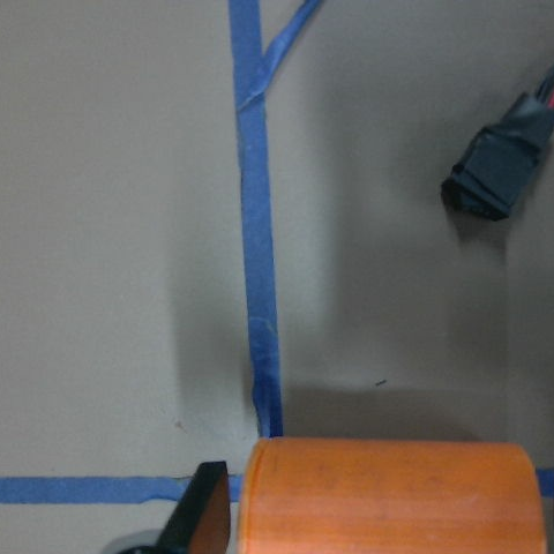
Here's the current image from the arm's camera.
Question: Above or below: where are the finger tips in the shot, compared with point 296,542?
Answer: above

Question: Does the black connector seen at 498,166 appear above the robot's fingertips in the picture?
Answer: yes

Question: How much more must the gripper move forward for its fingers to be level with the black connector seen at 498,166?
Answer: about 0.7cm

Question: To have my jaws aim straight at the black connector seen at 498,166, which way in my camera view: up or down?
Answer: up

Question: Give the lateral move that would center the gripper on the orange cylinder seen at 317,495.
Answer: left 1.9cm

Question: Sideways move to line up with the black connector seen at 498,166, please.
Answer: right 3.2cm

